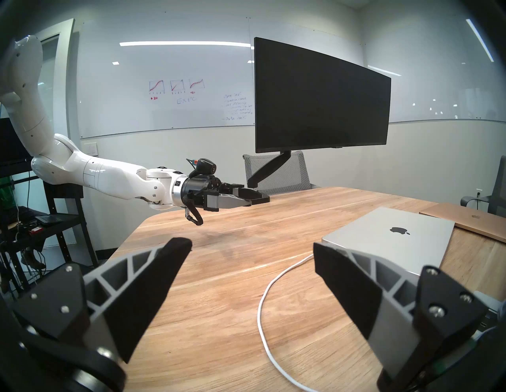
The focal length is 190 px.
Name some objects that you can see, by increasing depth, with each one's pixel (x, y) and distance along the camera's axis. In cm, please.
1. silver laptop: [412, 241], 34.7 cm
2. black monitor: [305, 99], 66.2 cm
3. gray mesh office chair: [293, 176], 134.7 cm
4. whiteboard: [120, 89], 159.9 cm

